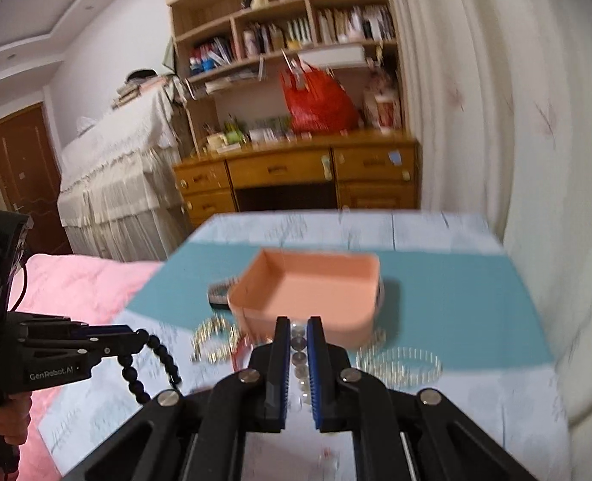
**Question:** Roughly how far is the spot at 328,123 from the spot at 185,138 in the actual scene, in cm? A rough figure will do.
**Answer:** 85 cm

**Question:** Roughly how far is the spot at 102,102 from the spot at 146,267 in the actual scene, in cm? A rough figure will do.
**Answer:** 170 cm

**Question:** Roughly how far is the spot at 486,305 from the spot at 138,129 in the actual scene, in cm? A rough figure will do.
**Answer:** 169 cm

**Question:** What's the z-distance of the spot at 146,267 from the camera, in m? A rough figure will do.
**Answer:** 0.75 m

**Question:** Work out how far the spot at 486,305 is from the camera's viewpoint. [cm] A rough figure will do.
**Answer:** 27 cm

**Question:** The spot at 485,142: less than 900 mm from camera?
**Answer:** yes

